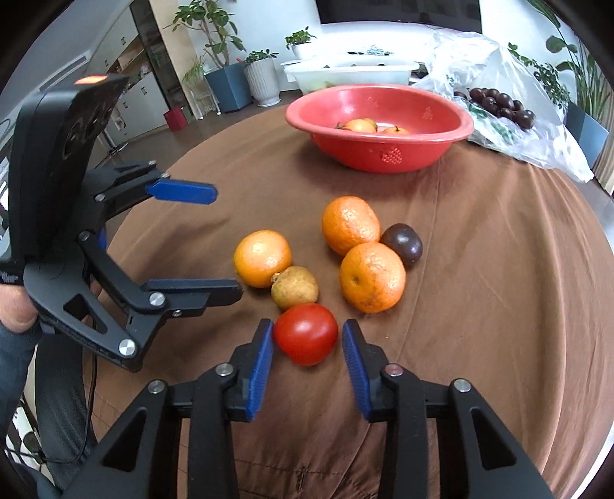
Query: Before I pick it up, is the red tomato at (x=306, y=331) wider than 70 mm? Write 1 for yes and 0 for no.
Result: 0
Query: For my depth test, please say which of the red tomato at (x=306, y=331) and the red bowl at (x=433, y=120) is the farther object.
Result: That's the red bowl.
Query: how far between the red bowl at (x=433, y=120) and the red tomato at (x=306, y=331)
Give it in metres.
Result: approx 0.278 m
